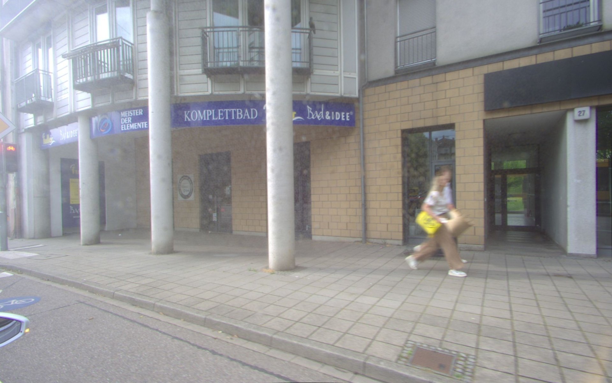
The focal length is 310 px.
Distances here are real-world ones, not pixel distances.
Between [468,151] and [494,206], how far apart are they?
557cm

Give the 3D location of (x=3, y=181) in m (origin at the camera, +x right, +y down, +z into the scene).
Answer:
(-11.73, -0.59, 12.14)

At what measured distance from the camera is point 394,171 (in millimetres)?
8352

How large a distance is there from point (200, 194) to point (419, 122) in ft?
28.3

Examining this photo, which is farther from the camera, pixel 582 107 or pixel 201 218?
pixel 201 218

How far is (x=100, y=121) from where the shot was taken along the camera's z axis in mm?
9421

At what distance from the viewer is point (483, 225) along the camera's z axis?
23.9ft

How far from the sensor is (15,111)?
1167 centimetres

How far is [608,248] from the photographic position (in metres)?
7.80

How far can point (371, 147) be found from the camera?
8.67 meters

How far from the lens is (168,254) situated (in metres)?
7.68

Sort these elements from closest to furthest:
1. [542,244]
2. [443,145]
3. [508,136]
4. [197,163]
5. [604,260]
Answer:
[604,260]
[542,244]
[508,136]
[443,145]
[197,163]

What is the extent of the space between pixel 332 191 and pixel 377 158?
5.37 feet

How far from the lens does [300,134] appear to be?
31.8 ft

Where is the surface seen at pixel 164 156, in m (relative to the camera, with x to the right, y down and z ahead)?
(-3.52, -0.98, 7.76)

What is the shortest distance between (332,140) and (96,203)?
25.0ft

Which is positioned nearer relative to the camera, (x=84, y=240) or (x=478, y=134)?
(x=478, y=134)

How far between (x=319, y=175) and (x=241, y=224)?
141 inches

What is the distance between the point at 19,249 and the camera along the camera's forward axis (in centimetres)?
922

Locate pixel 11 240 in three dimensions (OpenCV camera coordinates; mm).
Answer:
(-10464, 1464, 11118)

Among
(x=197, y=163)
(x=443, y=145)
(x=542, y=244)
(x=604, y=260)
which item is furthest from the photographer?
(x=197, y=163)

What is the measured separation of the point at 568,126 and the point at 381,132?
3984 millimetres
